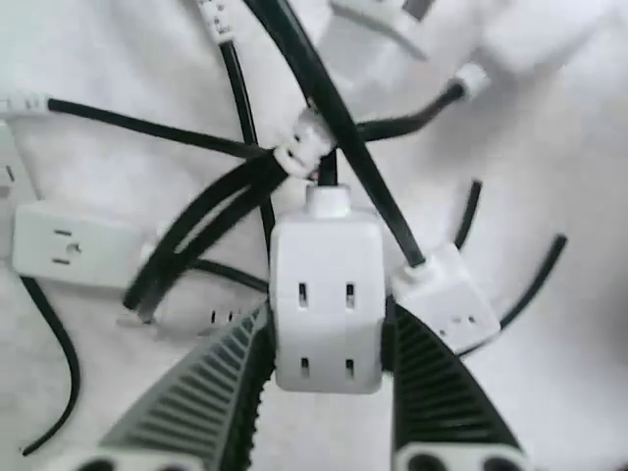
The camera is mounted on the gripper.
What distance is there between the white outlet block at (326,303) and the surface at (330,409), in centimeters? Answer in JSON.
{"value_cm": 11.6}
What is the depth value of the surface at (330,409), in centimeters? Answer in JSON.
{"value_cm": 21.2}
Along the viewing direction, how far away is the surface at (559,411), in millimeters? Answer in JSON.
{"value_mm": 204}
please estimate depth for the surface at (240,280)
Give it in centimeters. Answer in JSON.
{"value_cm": 18.4}
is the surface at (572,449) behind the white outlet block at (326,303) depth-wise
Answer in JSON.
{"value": true}
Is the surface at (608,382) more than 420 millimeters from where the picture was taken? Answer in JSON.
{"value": false}
